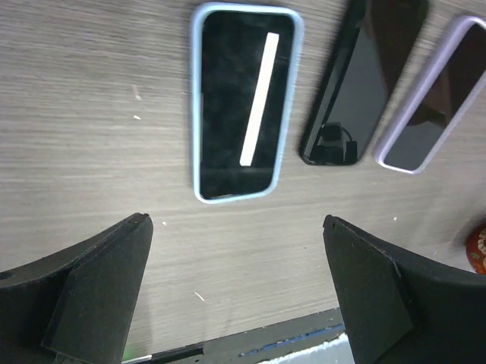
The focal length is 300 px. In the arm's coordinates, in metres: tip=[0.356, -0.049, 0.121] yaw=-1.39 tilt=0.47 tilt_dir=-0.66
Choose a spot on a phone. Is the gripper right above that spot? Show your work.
Phone: pixel (380, 29)
Going straight down, the gripper lands at: (192, 143)
Gap right in the picture ≈ 0.153 m
Gap up in the picture ≈ 0.075 m
Picture right, in the arm's axes = (cos(yaw), sin(yaw)) = (cos(-1.39), sin(-1.39)) = (0.180, -0.984)
Picture up, in the arm's axes = (-sin(yaw), cos(yaw)) = (0.984, 0.180)
Move = gap right × picture right + gap up × picture up = 0.153 × (0.180, -0.984) + 0.075 × (0.984, 0.180) = (0.101, -0.137) m
New position = tip + move = (0.356, -0.049) + (0.101, -0.137) = (0.457, -0.186) m
Distance to move = √(0.101² + (-0.137)²) = 0.170 m
Lined up (within 0.02 m)? 0.170 ≥ 0.02, so no
